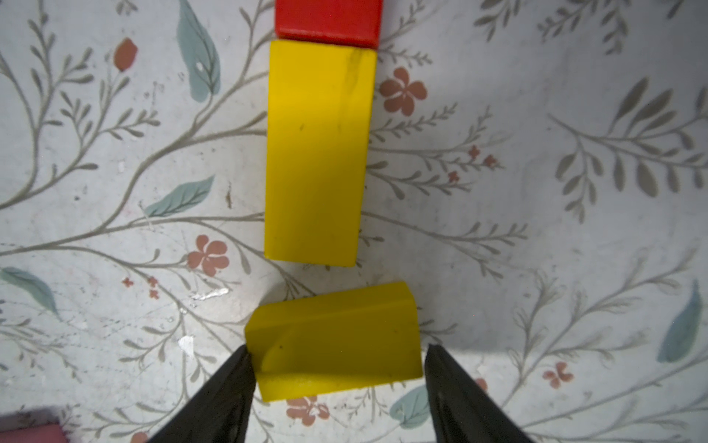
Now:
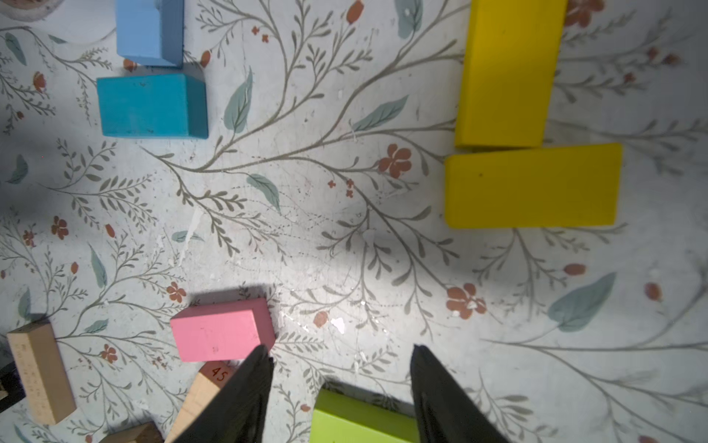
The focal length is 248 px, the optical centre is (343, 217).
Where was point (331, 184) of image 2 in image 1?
[127, 282]
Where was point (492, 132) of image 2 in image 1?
[300, 245]
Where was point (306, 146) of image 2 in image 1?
[82, 233]
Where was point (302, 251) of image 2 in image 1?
[101, 364]
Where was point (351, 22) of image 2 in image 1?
[122, 69]
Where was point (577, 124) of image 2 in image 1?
[407, 223]
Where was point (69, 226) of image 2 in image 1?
out of view
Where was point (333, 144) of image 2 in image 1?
[121, 231]
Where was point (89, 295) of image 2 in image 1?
out of view
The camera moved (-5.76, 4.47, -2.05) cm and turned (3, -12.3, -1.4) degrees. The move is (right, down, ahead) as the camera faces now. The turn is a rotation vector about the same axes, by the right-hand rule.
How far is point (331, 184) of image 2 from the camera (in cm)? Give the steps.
Match in image 1: (127, 282)
Lens distortion: small
Without the rotation = (127, 282) rotated by (-3, 12.3, 1.4) degrees = (203, 282)
Disparity in x = 203 - 331 = -128 px
Pixels from centre = 203 - 343 = -140 px
Depth = (focal length * move right - pixels from centre * move ahead) / disparity = (248 * (-5.76) - (-140) * (-2.05)) / (-128) = (-1428.48 - 287) / (-128) = -1715.48 / (-128) = 13.4 cm
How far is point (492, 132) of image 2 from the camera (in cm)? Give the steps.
Match in image 1: (300, 245)
Lens distortion: small
Without the rotation = (300, 245) rotated by (-3, 12.3, 1.4) degrees = (353, 257)
Disparity in x = 353 - 492 = -139 px
Pixels from centre = 353 - 343 = 10 px
Depth = (focal length * move right - pixels from centre * move ahead) / disparity = (248 * (-5.76) - 10 * (-2.05)) / (-139) = (-1428.48 - (-20.5)) / (-139) = -1407.98 / (-139) = 10.1 cm
